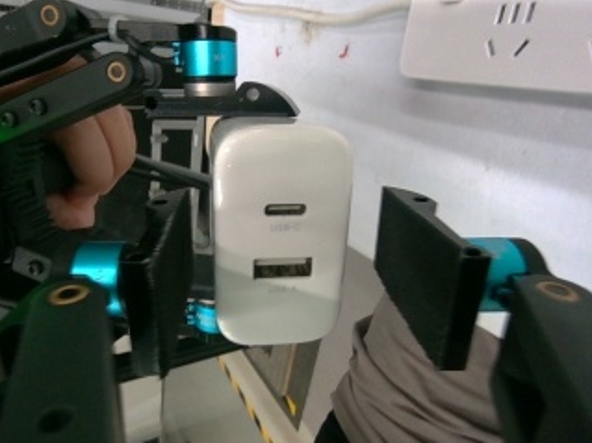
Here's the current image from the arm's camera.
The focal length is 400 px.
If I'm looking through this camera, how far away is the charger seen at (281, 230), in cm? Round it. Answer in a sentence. In camera coordinates, the charger seen at (281, 230) has a depth of 11 centimeters.
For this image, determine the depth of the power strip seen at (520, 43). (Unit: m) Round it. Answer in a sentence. Seen from the camera, the power strip seen at (520, 43) lies at a depth of 0.18 meters.
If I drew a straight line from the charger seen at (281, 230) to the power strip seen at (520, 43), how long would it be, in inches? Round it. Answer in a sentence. The charger seen at (281, 230) and the power strip seen at (520, 43) sit about 6 inches from each other.
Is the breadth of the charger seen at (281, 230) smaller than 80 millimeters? Yes.
